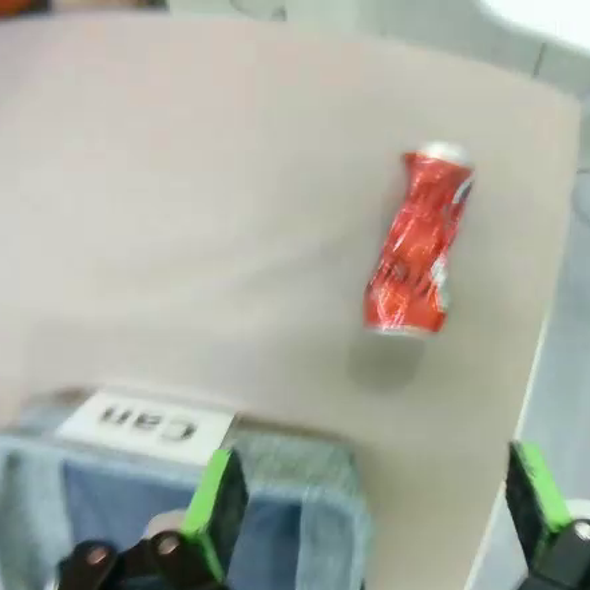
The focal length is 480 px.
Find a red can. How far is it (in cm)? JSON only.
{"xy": [406, 293], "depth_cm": 30.4}
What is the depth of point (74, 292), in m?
0.325
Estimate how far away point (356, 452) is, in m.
0.358
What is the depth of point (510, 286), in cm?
34.7
